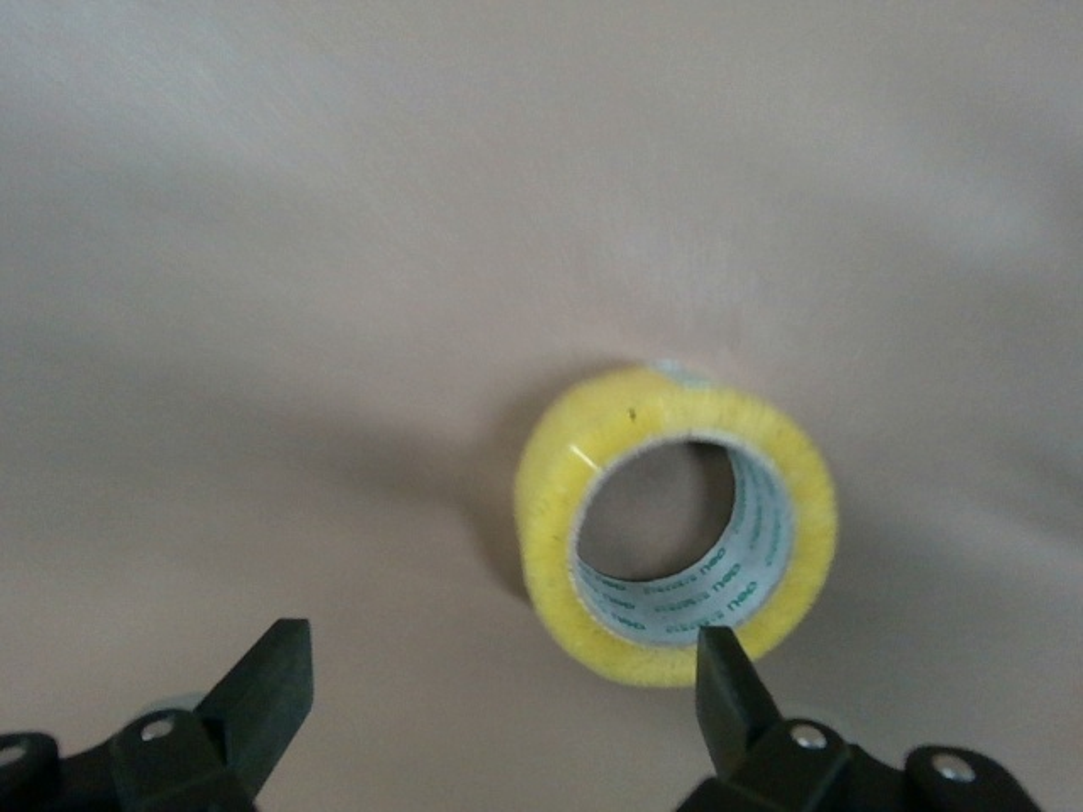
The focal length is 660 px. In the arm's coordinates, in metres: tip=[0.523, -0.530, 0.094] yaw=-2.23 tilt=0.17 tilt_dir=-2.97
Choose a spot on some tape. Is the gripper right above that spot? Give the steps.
Tape: at (677, 516)
Going straight down, the gripper lands at: (489, 523)
Gap right in the picture ≈ 0.075 m
Gap up in the picture ≈ 0.000 m
Picture right, in the arm's axes = (cos(yaw), sin(yaw)) = (cos(-2.23), sin(-2.23)) = (-0.612, -0.790)
Picture up, in the arm's axes = (-sin(yaw), cos(yaw)) = (0.790, -0.612)
Move = gap right × picture right + gap up × picture up = 0.075 × (-0.612, -0.790) + 0.000 × (0.790, -0.612) = (-0.046, -0.059) m
Target = tip + move = (0.523, -0.530) + (-0.046, -0.059) = (0.477, -0.589) m
Distance to move = √((-0.046)² + (-0.059)²) = 0.075 m
Lined up (within 0.02 m)? 0.075 ≥ 0.02, so no
